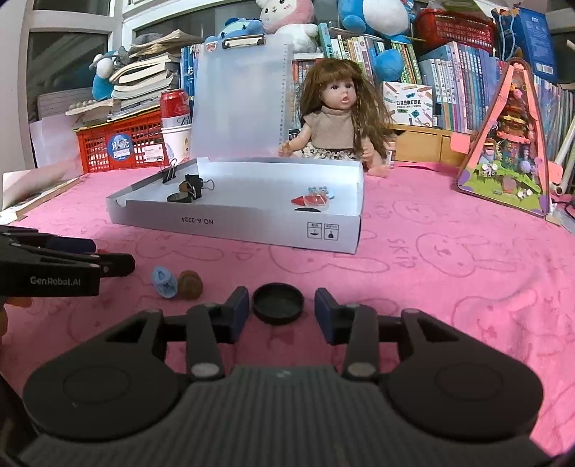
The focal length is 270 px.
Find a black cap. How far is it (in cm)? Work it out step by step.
Location: (277, 303)
Opposite edges: (278, 282), (278, 325)
Apparent span = 325 - 282 = 43 px
Actual span ~ 2.6 cm
Depth = focal length * actual span / apparent span = 270 * 2.6 / 43 = 16.3 cm
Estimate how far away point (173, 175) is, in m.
0.414
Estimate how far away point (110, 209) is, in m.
0.286
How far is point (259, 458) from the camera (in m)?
0.032
